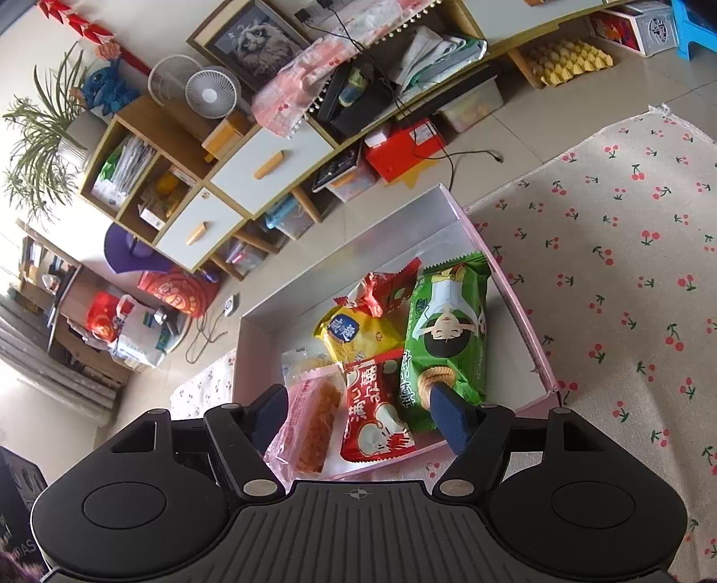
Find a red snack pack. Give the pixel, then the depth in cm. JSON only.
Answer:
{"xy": [374, 417], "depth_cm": 20.1}

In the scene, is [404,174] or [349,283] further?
[404,174]

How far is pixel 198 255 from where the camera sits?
116.7cm

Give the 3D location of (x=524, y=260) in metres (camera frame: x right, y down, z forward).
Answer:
(0.125, -0.037, 0.232)

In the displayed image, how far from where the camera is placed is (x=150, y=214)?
102.1 cm

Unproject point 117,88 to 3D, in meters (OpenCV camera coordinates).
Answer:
(-0.853, -0.775, 0.743)

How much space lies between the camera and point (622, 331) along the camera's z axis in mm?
160

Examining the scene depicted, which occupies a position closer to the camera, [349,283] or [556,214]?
[556,214]

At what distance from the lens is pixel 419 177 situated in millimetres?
917

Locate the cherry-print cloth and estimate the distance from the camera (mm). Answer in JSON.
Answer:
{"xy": [627, 269], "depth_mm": 172}

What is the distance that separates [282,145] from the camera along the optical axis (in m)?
0.87

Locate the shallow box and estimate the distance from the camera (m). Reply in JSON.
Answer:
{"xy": [358, 237], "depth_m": 0.294}

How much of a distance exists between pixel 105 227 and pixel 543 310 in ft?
5.77

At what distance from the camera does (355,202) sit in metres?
1.07

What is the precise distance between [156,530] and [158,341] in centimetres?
188.2

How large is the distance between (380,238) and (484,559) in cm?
27.8

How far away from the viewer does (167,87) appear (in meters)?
0.82

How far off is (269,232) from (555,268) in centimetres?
116.6

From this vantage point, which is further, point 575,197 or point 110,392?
point 110,392

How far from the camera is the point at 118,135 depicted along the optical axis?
0.78 m
